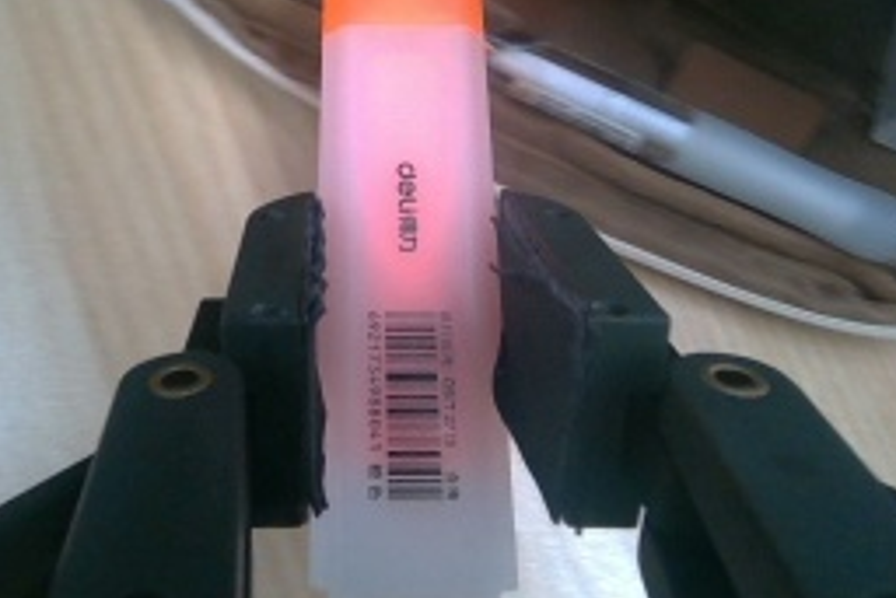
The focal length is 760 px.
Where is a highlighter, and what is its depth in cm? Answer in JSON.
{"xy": [411, 533], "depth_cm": 7.7}
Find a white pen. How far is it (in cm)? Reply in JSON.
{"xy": [670, 134], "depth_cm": 13.7}
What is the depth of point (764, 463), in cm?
5.6
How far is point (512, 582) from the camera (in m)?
0.077
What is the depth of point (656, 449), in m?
0.069
